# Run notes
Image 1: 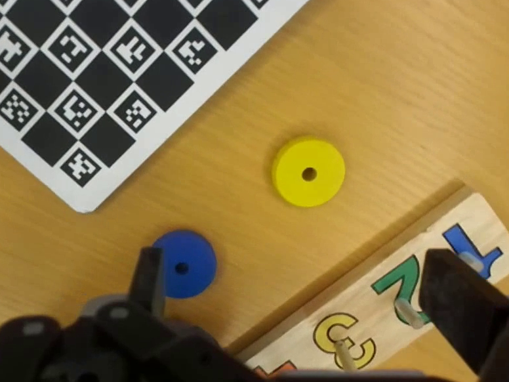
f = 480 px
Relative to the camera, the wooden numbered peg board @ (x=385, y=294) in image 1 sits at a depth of 0.27 meters.
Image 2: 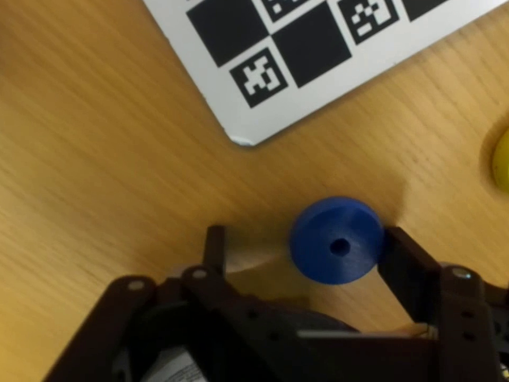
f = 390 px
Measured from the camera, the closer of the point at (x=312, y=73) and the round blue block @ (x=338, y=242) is the point at (x=312, y=73).
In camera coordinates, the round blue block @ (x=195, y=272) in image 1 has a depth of 0.26 meters.
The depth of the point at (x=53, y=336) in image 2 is 0.18 meters.
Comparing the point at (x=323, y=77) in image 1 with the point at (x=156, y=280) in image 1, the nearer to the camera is the point at (x=156, y=280) in image 1.
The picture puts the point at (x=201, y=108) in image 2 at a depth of 0.14 meters.
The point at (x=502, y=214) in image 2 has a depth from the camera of 0.17 meters.
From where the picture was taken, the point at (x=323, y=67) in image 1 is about 0.24 meters away.
